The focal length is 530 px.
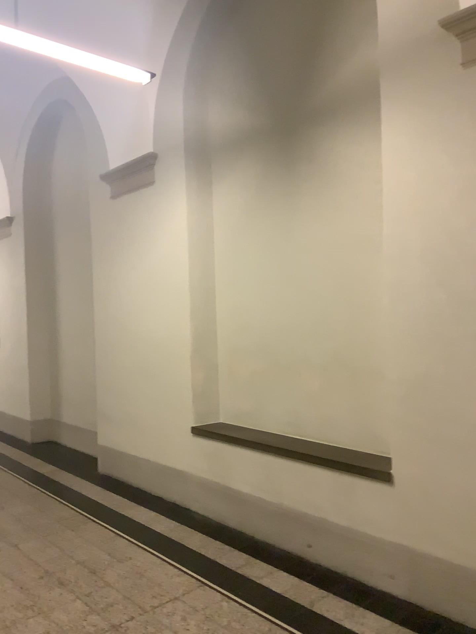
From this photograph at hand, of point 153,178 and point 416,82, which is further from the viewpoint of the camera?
point 153,178

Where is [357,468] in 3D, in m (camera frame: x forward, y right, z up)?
(3.12, 0.71, -0.94)

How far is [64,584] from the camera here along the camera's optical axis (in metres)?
3.11

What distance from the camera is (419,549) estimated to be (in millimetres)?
2838

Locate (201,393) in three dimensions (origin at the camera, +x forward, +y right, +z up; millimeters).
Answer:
(4449, -306, -709)

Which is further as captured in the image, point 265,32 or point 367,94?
point 265,32

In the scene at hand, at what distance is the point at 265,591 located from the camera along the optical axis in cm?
298

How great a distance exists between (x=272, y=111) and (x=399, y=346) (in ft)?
6.77

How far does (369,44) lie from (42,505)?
429cm

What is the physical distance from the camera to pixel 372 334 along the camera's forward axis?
10.8 ft

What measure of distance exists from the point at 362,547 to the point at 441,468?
77 centimetres

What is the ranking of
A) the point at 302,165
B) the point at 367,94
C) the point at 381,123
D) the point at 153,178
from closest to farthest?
the point at 381,123
the point at 367,94
the point at 302,165
the point at 153,178

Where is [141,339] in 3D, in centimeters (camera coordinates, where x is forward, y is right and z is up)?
(487, -89, -27)

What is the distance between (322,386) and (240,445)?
0.77 meters

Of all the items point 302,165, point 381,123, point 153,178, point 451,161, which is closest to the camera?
point 451,161

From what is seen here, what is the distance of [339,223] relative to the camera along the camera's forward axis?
3.50 m

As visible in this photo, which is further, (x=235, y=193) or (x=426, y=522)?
(x=235, y=193)

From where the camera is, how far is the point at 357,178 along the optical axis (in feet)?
11.1

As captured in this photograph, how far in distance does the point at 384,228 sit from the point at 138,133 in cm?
282

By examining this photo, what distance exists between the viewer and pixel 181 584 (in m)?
3.08

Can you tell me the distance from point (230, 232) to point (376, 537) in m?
2.48

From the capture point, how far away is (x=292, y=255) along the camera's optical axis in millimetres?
3809

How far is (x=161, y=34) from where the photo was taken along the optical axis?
438 centimetres
